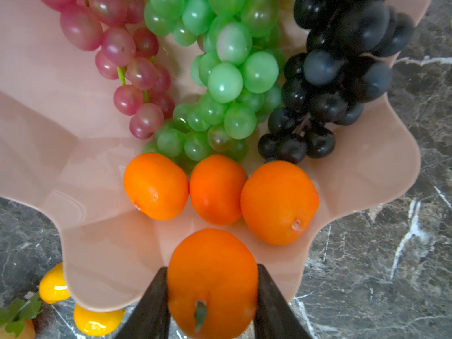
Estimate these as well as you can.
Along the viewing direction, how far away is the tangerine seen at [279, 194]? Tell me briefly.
Around 0.098 m.

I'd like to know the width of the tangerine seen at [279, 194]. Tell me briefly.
Best guess: 0.041 m.

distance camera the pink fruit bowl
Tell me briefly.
0.119 m, roughly.

